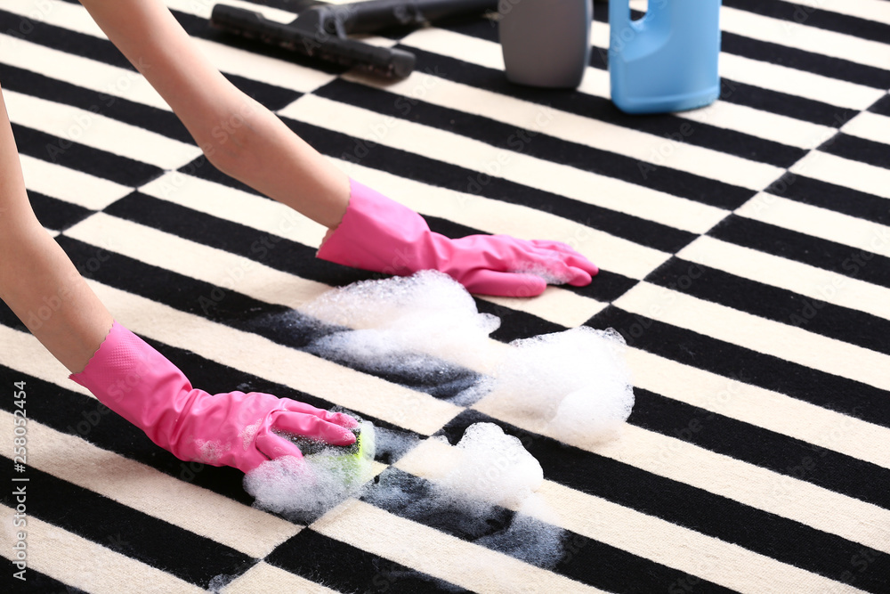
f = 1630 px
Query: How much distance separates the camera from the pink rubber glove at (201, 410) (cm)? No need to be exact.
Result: 143 cm
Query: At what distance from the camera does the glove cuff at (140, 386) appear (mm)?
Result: 1417 mm
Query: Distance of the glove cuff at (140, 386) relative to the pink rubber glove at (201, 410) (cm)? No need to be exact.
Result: 6 cm
